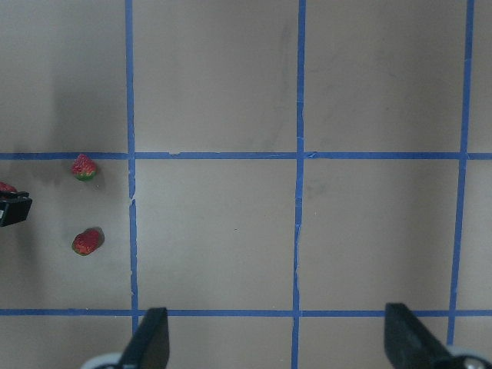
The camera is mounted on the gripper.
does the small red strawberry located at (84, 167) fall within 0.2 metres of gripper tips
No.
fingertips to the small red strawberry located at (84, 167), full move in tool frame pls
Left: 0.241 metres, up: 0.048 metres and forward: 0.339 metres.
